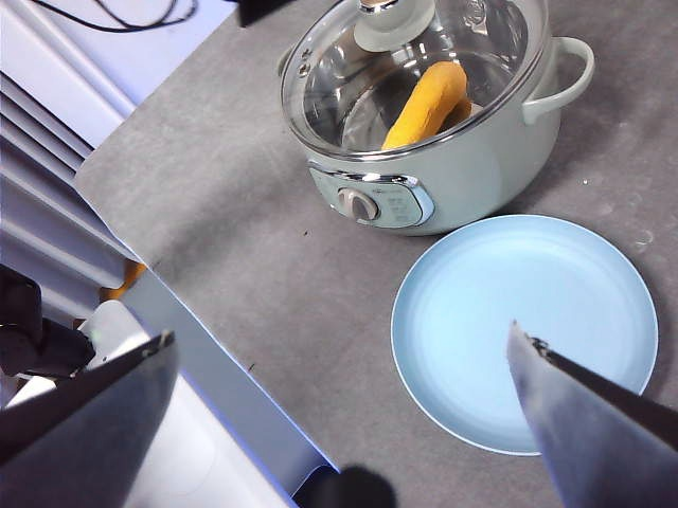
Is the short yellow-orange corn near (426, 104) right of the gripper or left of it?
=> Right.
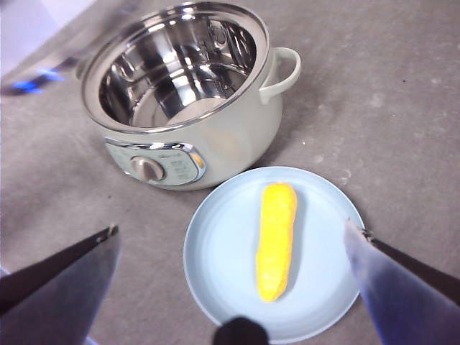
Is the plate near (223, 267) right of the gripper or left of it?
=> Left.
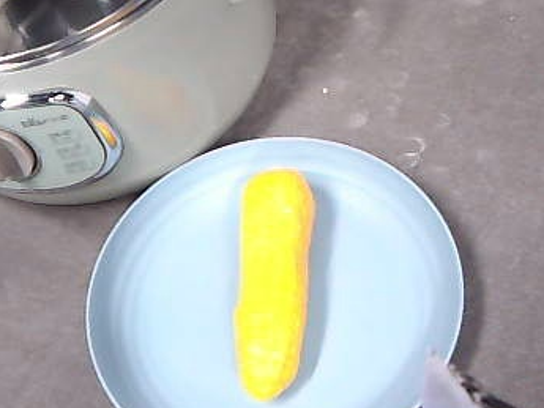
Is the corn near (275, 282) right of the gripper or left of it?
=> Right.
